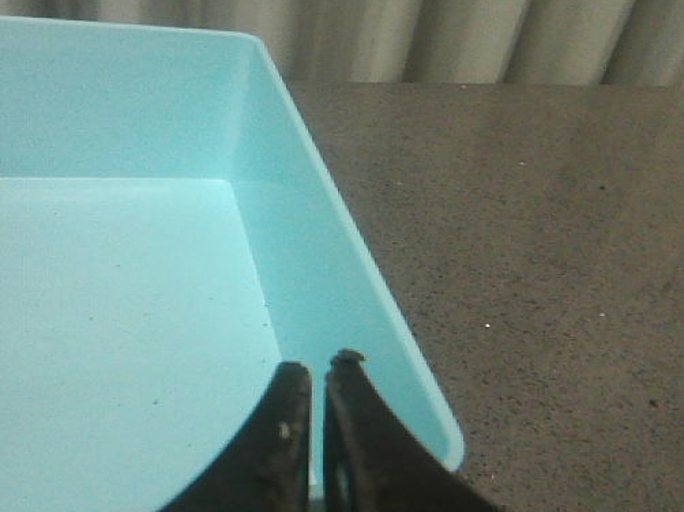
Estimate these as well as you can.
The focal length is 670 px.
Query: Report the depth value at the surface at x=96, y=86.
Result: approximately 37.2cm
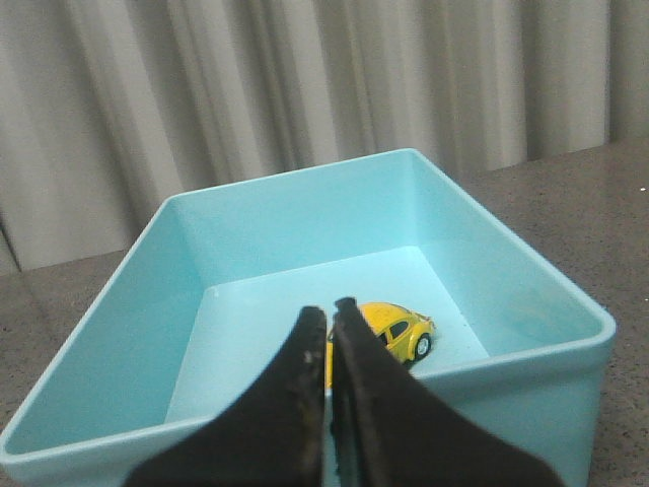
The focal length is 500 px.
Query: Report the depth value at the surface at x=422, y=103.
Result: approximately 63.1cm
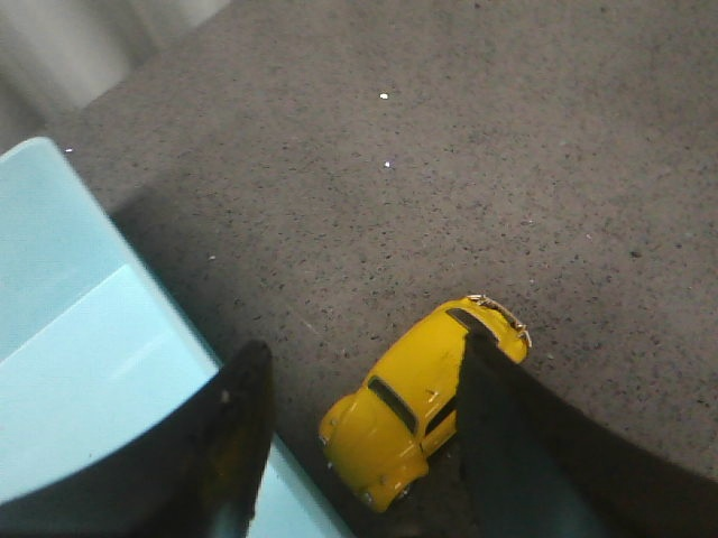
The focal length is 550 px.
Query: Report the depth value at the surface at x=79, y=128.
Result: approximately 43.8cm
